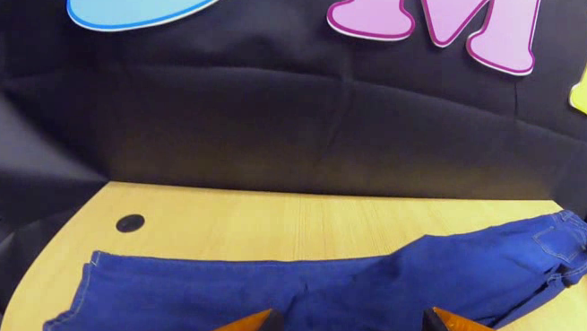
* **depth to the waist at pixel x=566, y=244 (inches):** 14.2
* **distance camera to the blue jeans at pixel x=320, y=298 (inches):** 12.4
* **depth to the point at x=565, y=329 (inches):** 8.1
